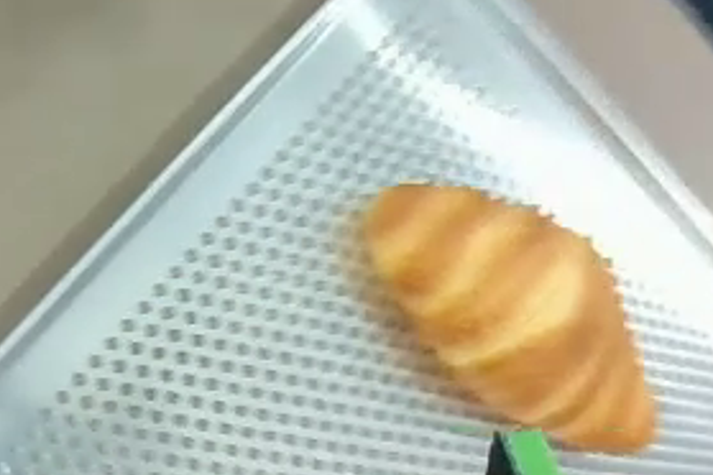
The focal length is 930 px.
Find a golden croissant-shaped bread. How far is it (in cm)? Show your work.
Position in the image: (504, 292)
Endpoints: (452, 375), (591, 247)
Span in the image = √((591 - 452)² + (375 - 247)²) = 189 px
Actual span ≈ 6.6 cm
Depth = focal length · actual span / span in the image = 930 · 6.6 / 189 = 32.5 cm
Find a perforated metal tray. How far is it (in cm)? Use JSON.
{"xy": [210, 432], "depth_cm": 31.0}
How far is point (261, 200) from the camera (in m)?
0.326
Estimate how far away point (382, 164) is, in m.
0.341
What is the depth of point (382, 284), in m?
0.333
